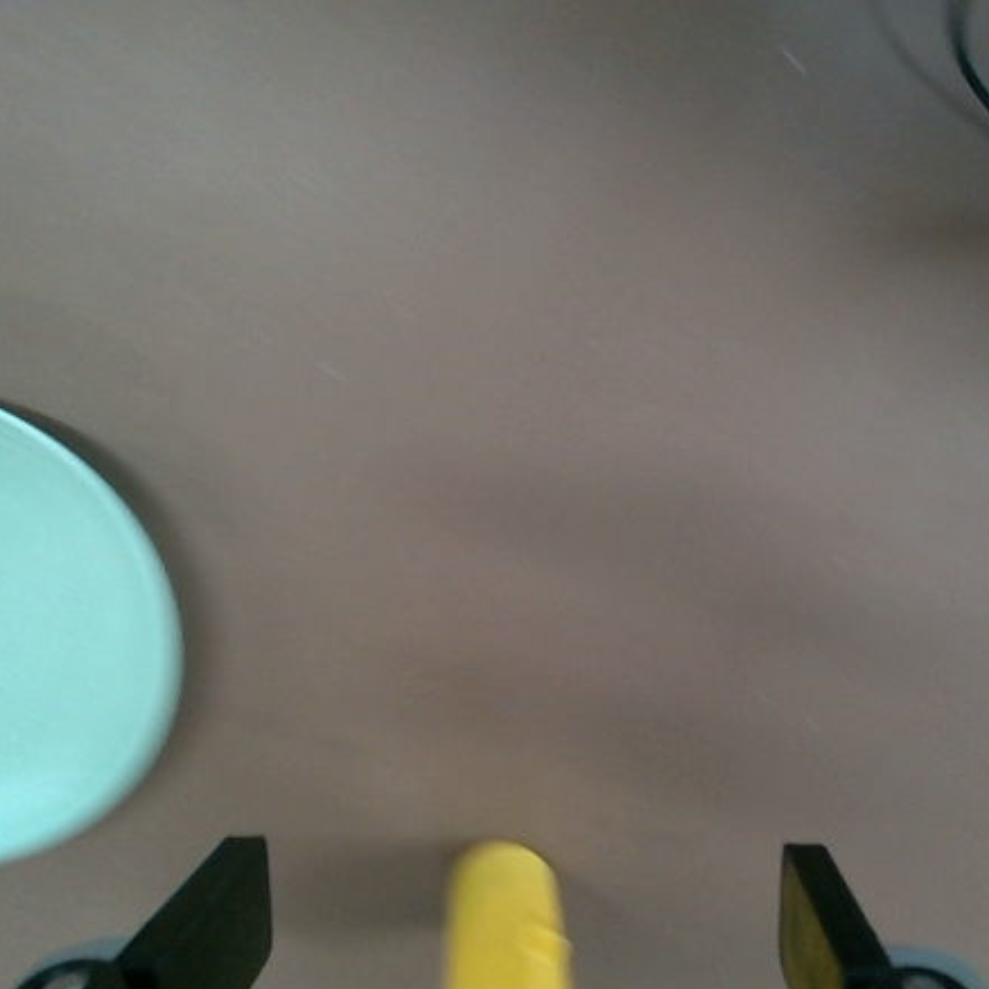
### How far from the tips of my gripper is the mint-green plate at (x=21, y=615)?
Approx. 29.3 cm

